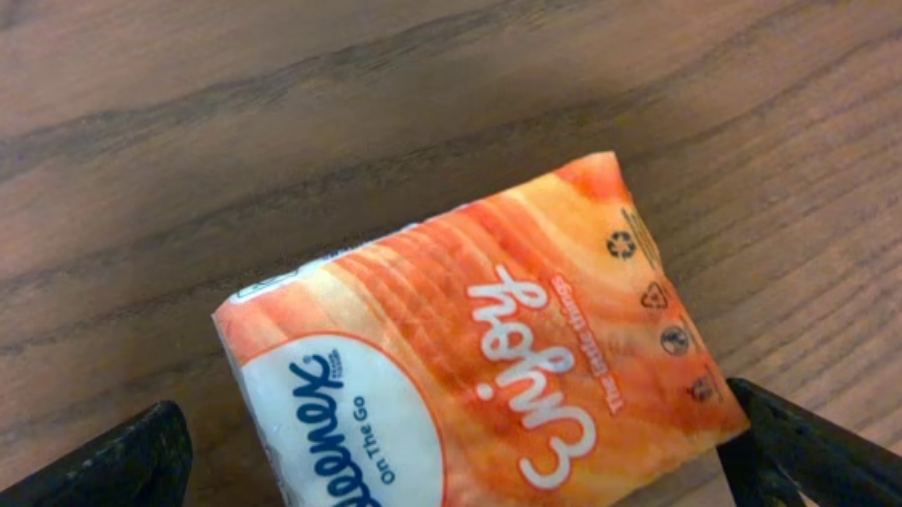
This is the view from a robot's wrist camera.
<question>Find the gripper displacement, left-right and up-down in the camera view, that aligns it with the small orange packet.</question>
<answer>right by 7mm; up by 18mm</answer>
